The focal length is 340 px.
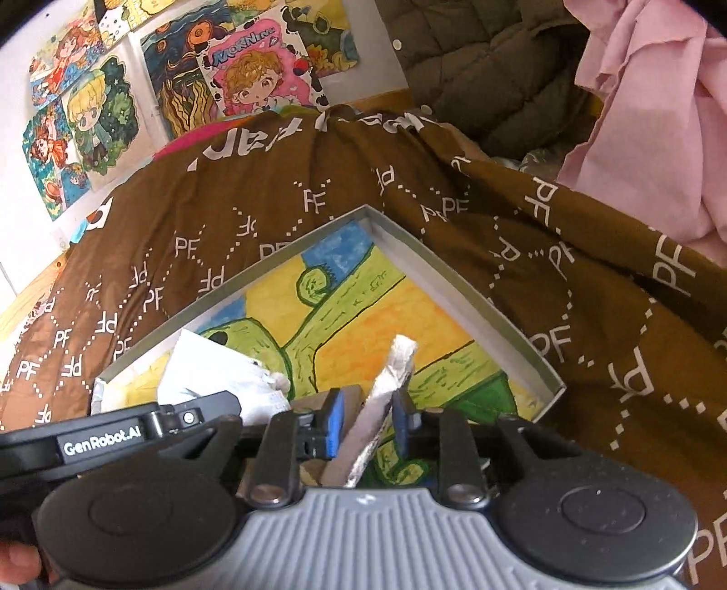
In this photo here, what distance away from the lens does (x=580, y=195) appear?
17.3cm

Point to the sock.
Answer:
(386, 400)

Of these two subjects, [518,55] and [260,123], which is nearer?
[518,55]

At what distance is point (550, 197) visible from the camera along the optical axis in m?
0.191

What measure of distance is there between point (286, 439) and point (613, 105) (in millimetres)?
267

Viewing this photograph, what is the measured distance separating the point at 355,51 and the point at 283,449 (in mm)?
868

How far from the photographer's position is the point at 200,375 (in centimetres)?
16.5

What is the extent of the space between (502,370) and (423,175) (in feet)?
0.728

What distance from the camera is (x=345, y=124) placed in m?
0.374

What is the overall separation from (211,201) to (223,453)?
1.228 ft

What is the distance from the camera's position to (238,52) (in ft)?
1.903

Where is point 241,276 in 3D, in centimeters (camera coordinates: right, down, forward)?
(-12.1, -3.7, 30.6)

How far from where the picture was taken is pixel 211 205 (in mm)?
361

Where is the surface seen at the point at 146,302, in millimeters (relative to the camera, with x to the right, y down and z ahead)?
(-261, -15, 337)

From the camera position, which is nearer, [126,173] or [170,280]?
[170,280]

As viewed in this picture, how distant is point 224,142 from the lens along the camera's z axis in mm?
392

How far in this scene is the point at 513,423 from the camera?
0.277 feet

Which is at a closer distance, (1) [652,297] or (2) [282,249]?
(1) [652,297]
